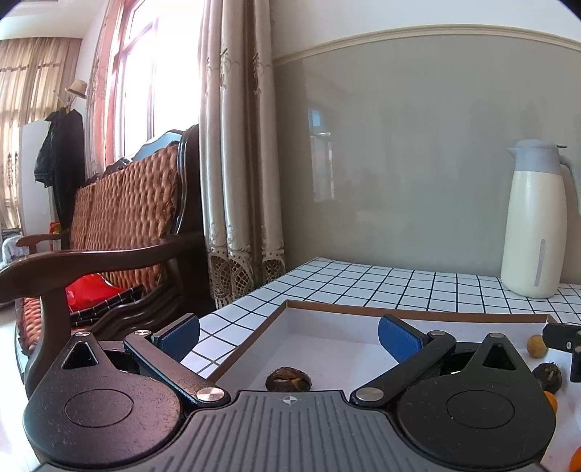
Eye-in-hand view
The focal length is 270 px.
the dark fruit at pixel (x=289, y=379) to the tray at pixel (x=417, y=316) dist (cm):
16
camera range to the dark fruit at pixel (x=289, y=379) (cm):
22
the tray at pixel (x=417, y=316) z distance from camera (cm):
27
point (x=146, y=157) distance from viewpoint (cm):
86
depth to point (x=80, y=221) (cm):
141
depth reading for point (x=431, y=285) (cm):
46
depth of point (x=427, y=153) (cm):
51
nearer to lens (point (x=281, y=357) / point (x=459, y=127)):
point (x=281, y=357)
